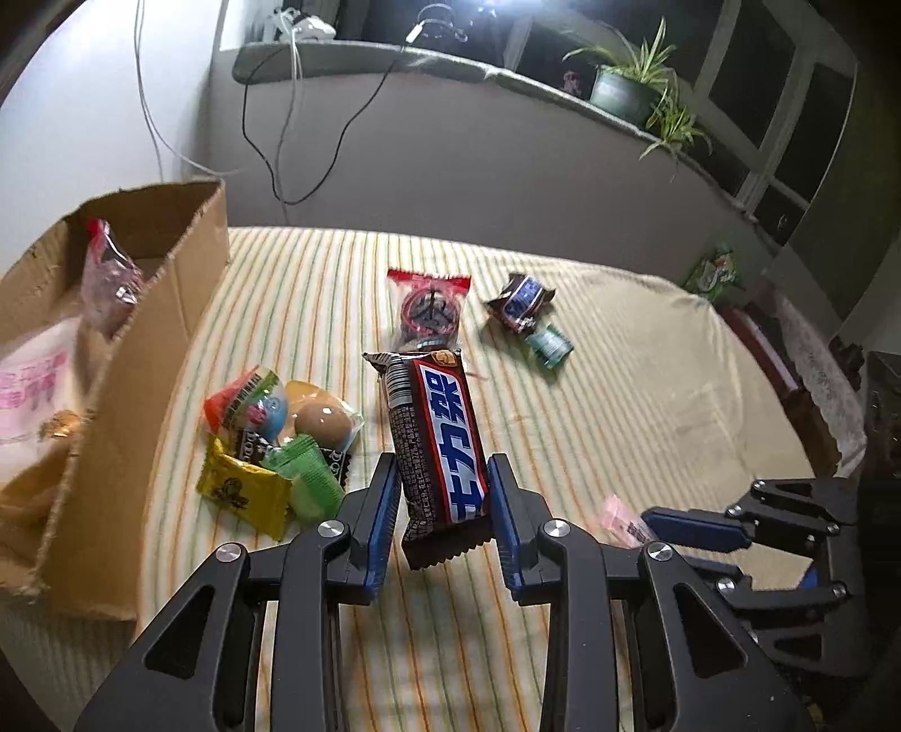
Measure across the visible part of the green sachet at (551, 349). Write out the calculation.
Physical size ≈ 2.9 cm
Endpoints: (534, 332), (564, 362)
Size in the image = √((564 − 534)² + (362 − 332)²) = 42 px
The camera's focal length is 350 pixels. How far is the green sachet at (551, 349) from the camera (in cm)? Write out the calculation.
Depth = focal length × physical size / size in the image = 350 × 2.9 / 42 = 24.2 cm
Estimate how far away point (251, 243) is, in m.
0.235
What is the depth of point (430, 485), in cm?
10.3
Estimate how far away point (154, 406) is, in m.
0.117
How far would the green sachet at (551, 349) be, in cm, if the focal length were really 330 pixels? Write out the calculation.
Depth = focal length × physical size / size in the image = 330 × 2.9 / 42 = 22.8 cm
